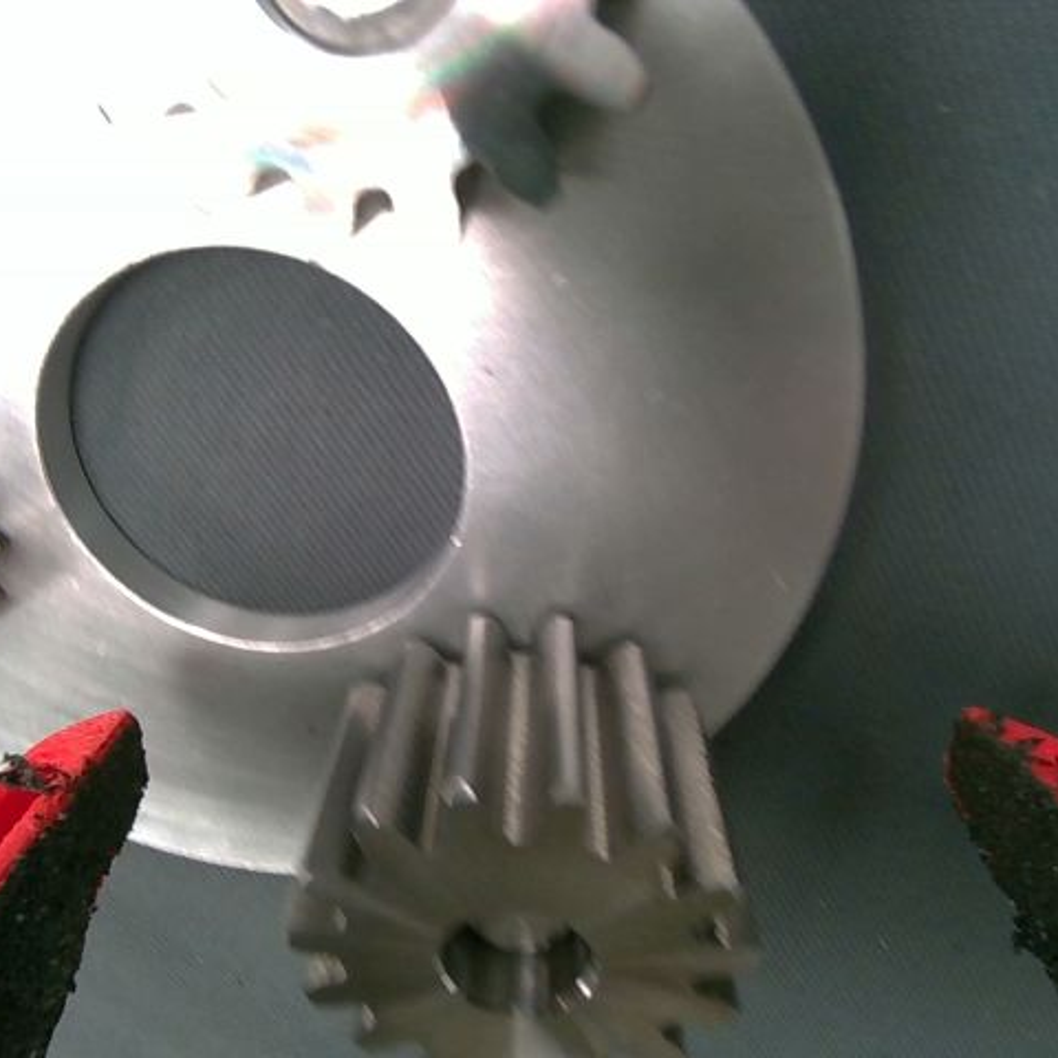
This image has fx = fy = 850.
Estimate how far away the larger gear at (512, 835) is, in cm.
9.0
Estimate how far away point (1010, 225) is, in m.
0.090
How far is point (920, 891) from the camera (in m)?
0.137
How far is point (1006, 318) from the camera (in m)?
0.095
